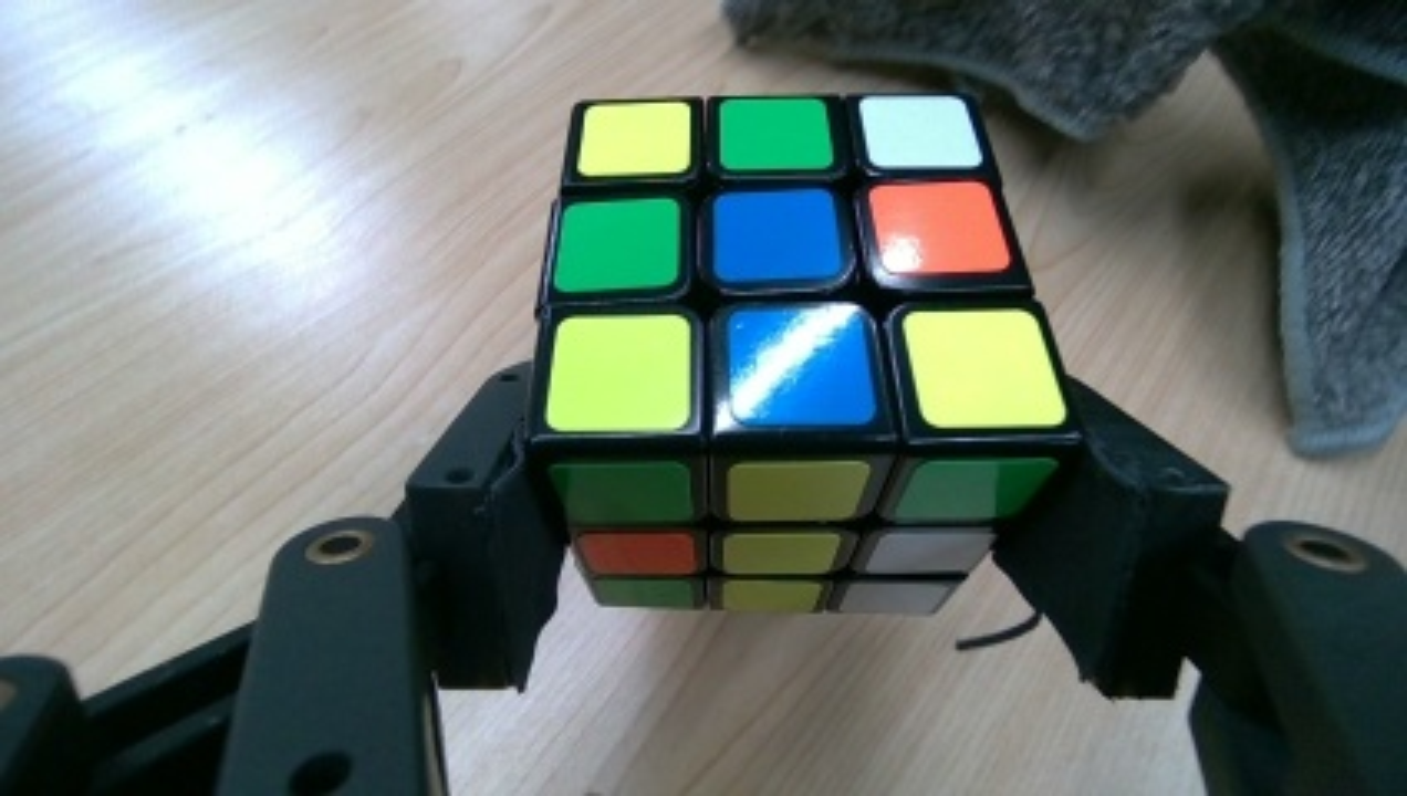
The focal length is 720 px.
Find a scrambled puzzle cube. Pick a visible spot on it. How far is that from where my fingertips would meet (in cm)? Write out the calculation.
Where the fingertips would meet: at (767, 411), depth ≈ 11.2 cm
Scrambled puzzle cube: at (804, 422), depth ≈ 6.6 cm
Forward = object depth − fingertip depth = 6.6 − 11.2 = -4.6 cm
Right of the fingertips ≈ -0.1 cm
Down from the fingertips ≈ 0.0 cm
Straight-line distance = √(forward² + right² + down²) = √((-4.6)² + (-0.1)² + 0.0²) = 4.6 cm
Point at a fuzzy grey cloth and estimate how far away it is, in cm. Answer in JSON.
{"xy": [1086, 58], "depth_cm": 20.3}
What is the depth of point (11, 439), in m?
0.183
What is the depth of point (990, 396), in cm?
6.7
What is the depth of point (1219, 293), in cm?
20.4
